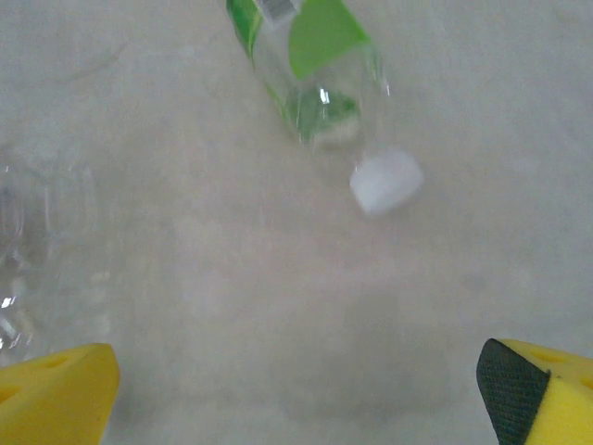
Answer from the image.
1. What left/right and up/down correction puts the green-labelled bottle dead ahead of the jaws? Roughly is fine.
7mm right / 64mm up
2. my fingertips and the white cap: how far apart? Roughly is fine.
about 101mm
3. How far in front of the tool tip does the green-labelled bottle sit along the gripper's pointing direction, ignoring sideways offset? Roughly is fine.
about 115mm
